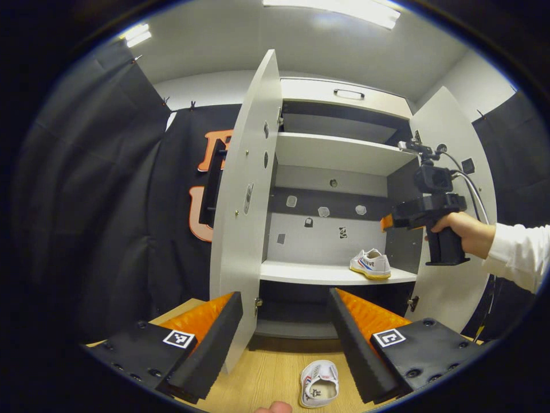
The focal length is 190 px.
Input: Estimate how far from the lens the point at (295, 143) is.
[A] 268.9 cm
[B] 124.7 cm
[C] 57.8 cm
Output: C
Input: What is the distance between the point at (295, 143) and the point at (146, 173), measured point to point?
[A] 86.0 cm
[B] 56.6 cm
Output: A
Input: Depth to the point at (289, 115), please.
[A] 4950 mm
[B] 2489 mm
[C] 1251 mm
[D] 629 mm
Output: D
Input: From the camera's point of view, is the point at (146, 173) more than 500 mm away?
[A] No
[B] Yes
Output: B
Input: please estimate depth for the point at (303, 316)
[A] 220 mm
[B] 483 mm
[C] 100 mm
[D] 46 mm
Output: B
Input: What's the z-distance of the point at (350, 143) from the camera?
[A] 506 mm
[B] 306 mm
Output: A
